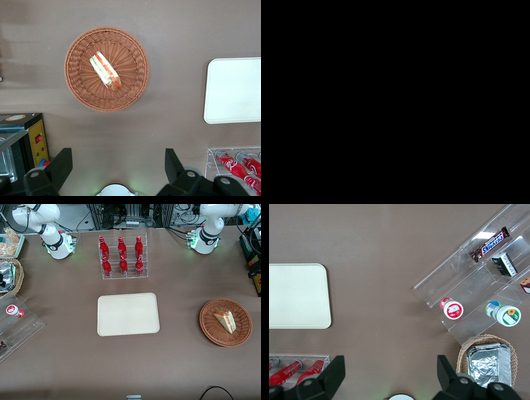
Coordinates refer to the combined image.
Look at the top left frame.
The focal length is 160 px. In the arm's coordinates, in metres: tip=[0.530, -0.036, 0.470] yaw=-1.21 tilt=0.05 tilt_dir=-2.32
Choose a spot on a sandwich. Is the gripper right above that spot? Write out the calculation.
Sandwich: at (106, 70)
Going straight down, the gripper lands at: (125, 88)
Offset right in the picture ≈ -0.057 m
Offset up in the picture ≈ 0.073 m
Picture right, in the arm's axes = (cos(yaw), sin(yaw)) = (cos(-1.21), sin(-1.21)) = (0.353, -0.936)
Picture up, in the arm's axes = (-sin(yaw), cos(yaw)) = (0.936, 0.353)
Move = offset right · picture right + offset up · picture up = -0.057 · (0.353, -0.936) + 0.073 · (0.936, 0.353) = (0.048, 0.079) m
Target = tip + move = (0.530, -0.036) + (0.048, 0.079) = (0.578, 0.043) m
Distance to move = √(0.048² + 0.079²) = 0.092 m
Lined up (within 0.02 m)? 0.092 ≥ 0.02, so no
